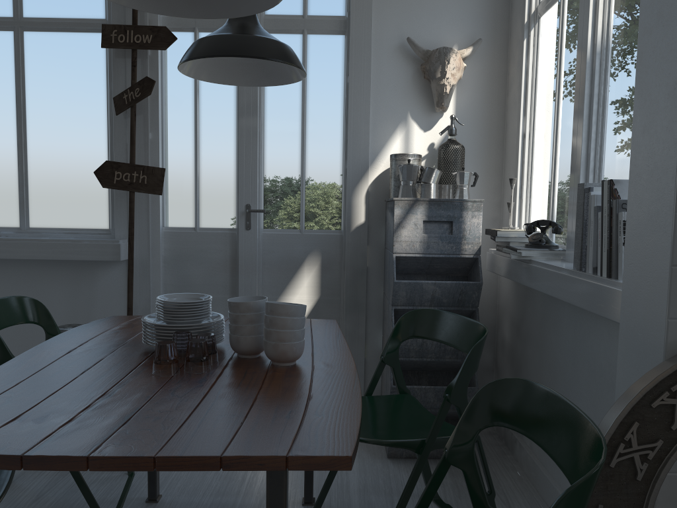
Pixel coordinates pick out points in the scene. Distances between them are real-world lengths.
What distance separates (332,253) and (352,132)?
2.68ft

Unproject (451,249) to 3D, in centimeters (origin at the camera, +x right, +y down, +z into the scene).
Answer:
(64, -9, 332)

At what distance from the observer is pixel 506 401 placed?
167cm

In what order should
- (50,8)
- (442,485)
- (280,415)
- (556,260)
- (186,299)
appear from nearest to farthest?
1. (280,415)
2. (186,299)
3. (556,260)
4. (442,485)
5. (50,8)

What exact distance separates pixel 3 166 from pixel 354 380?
131 inches

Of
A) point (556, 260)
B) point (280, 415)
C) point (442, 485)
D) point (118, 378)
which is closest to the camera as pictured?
point (280, 415)

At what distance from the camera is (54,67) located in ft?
12.9

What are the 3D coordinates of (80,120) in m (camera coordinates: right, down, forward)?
(-1.74, -0.97, 3.95)

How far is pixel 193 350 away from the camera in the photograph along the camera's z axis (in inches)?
608

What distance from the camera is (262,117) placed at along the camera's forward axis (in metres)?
3.93

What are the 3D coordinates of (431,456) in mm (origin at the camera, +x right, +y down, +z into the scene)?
(542, 1117, 3421)

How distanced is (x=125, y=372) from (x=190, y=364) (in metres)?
16.2

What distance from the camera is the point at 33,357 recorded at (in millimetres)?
2011

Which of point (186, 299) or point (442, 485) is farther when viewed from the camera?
point (442, 485)

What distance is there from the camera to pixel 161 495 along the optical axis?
9.63 feet

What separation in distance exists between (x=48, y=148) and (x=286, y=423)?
3.34m

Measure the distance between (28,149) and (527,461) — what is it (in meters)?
3.73

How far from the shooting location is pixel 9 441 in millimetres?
1288

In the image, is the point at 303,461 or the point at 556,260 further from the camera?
the point at 556,260

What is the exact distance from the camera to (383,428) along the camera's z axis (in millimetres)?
2362

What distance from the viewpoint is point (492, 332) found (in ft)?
13.2

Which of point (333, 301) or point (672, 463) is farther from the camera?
point (333, 301)

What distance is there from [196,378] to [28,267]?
2758 mm
